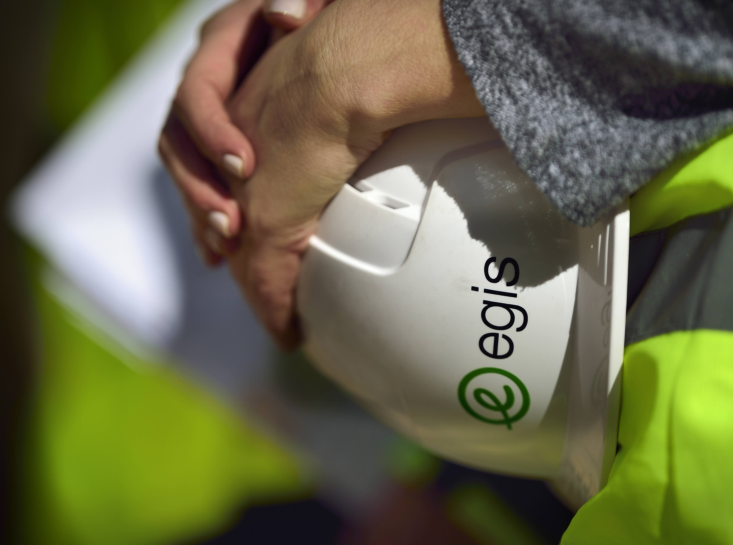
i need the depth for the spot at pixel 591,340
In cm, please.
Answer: 36.9 centimetres
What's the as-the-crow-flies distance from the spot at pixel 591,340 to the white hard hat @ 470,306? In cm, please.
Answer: 5.5 centimetres
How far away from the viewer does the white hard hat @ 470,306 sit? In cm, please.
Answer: 38.3 centimetres
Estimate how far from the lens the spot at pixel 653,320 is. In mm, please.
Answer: 353 millimetres
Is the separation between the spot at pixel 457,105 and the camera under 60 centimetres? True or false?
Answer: true
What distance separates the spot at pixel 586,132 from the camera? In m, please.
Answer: 0.341 metres
